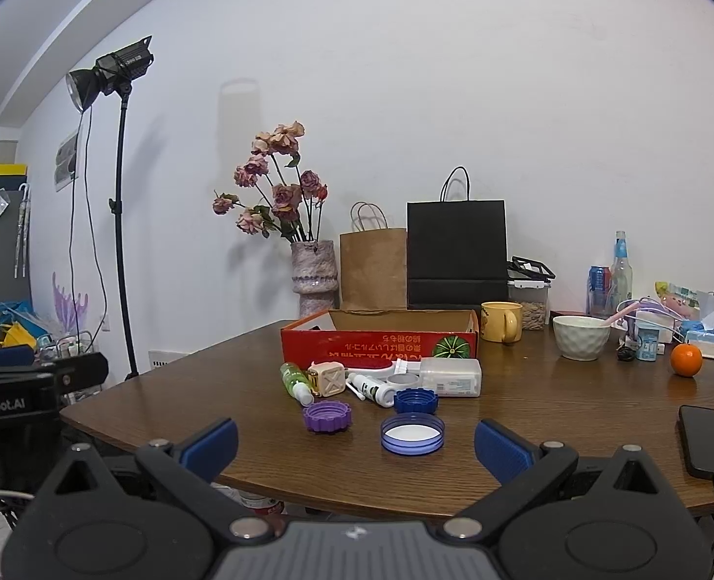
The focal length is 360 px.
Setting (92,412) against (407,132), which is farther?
(407,132)

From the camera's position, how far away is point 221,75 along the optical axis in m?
1.200

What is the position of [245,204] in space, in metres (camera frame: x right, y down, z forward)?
(-0.382, -0.300, 1.198)

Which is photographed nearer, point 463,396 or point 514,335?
point 463,396

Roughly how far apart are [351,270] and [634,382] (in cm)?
78.4

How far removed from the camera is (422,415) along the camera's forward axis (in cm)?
37.8

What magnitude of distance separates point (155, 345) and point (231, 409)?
4.074 ft

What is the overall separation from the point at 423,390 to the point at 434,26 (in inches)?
43.57

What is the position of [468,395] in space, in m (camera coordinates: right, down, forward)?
(0.148, 0.136, 0.450)

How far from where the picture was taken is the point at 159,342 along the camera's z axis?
56.59 inches

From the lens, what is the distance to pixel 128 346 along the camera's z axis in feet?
3.356

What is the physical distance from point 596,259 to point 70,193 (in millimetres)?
2572

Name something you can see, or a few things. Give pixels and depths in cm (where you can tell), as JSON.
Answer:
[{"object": "yellow mug", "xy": [501, 321], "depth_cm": 72.8}, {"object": "beige cube", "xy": [328, 377], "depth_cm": 48.8}, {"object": "clear rectangular container", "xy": [450, 377]}, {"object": "dark blue lid", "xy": [416, 401], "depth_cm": 42.7}, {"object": "white nasal spray", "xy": [372, 389], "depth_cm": 45.5}, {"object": "red cardboard box", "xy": [379, 342], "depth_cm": 57.2}]

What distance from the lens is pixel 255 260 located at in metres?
1.219

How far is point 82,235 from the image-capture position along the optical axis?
160.6 cm

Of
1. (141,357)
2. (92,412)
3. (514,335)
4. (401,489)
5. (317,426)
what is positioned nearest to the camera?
(401,489)

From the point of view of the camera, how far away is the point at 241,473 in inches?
11.73

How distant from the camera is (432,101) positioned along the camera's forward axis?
0.964 m
